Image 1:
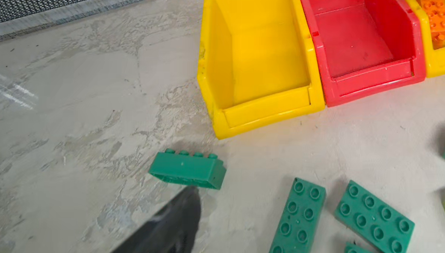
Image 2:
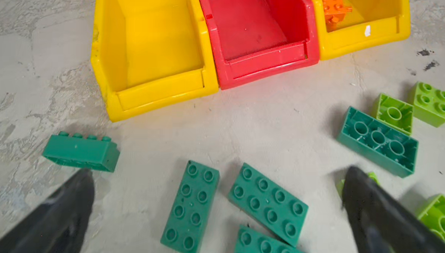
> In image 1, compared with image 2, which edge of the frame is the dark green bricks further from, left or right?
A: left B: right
A
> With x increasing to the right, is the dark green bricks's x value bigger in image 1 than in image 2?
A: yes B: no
A
